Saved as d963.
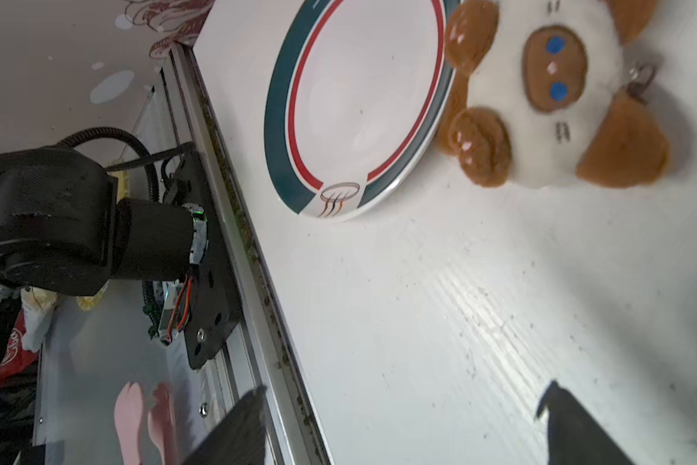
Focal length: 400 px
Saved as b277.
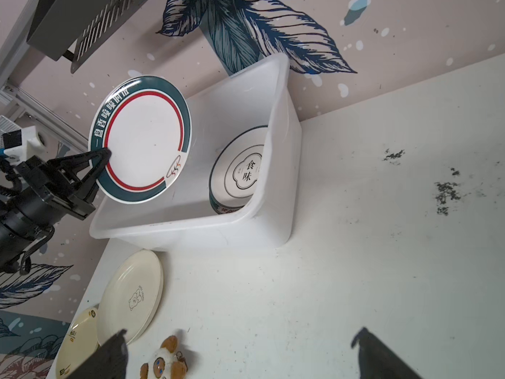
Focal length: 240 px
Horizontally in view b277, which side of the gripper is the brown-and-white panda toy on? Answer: Left.
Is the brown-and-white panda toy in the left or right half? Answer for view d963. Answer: Right.
